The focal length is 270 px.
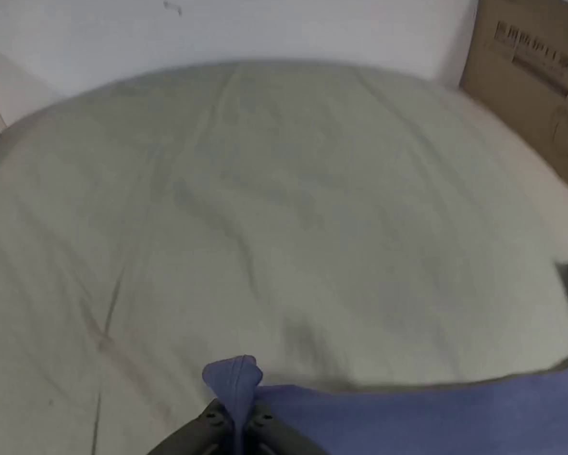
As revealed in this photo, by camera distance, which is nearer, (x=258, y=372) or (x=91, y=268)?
(x=258, y=372)

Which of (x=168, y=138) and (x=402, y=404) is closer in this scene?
(x=402, y=404)

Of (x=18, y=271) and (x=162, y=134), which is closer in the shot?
(x=18, y=271)

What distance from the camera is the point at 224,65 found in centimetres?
58.6

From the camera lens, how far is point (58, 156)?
30.6 centimetres

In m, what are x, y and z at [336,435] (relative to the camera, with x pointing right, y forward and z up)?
(0.031, 0.109, -0.102)

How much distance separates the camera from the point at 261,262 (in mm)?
180

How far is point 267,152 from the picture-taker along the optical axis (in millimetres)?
277

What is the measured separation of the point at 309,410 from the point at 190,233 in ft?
0.475

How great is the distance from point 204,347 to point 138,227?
118mm

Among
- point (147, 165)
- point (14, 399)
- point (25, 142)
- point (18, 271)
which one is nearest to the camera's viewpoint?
point (14, 399)

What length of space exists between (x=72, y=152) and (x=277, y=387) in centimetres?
40.2

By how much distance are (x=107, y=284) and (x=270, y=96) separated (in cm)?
35.6

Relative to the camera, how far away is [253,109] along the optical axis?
1.186ft

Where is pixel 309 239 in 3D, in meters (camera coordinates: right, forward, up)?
(0.018, 0.196, -0.008)

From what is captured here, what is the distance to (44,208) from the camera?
221mm

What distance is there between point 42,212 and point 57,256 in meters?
0.091

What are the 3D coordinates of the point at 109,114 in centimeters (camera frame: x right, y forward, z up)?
(-29.5, 39.9, 21.8)

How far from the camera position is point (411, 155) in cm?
29.9

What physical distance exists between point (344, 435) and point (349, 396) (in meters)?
0.021

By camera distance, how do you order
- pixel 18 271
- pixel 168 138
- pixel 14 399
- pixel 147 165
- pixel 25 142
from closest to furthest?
pixel 14 399 < pixel 18 271 < pixel 147 165 < pixel 168 138 < pixel 25 142

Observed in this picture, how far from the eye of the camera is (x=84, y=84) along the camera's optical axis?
0.561m

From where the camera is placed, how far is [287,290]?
0.166 metres
